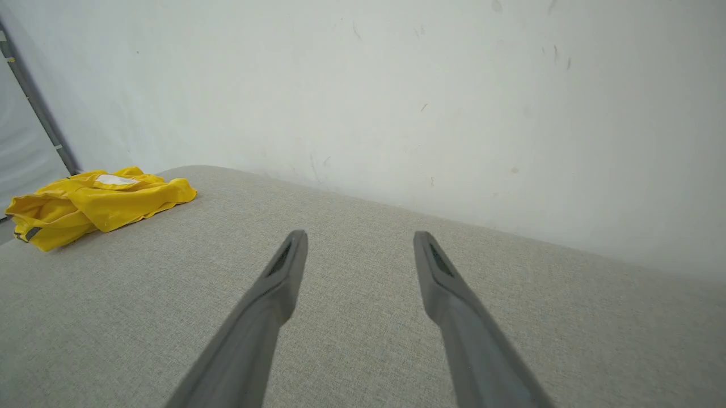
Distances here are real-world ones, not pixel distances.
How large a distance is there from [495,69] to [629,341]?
332mm

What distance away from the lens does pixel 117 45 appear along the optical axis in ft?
2.446

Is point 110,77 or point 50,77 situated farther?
point 50,77

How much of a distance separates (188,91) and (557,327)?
0.856 m

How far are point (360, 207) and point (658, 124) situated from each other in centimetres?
38.0

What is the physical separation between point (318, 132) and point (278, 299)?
52.1 cm

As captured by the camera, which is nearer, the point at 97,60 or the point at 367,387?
the point at 367,387

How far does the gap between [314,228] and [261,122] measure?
387 mm

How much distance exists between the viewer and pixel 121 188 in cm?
39.4

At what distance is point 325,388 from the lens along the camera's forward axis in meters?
0.192

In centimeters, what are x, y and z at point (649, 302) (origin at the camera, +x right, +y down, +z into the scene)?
(27.4, 9.5, 25.1)

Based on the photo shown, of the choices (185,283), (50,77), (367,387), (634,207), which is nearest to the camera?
(367,387)

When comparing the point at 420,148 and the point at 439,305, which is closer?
the point at 439,305

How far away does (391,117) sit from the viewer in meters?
0.479

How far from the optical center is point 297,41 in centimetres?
49.5

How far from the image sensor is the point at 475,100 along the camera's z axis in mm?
402

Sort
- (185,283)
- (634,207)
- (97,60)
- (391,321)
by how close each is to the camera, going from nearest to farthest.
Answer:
(391,321)
(185,283)
(634,207)
(97,60)

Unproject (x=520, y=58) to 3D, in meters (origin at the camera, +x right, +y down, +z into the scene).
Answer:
(0.205, -0.184, 0.352)

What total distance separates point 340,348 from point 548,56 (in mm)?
401

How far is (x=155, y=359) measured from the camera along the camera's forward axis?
8.39 inches

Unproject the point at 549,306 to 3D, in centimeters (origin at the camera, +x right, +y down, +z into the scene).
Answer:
(17.1, 9.5, 24.9)

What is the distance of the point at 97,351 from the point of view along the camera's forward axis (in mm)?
221

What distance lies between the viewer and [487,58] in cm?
36.9
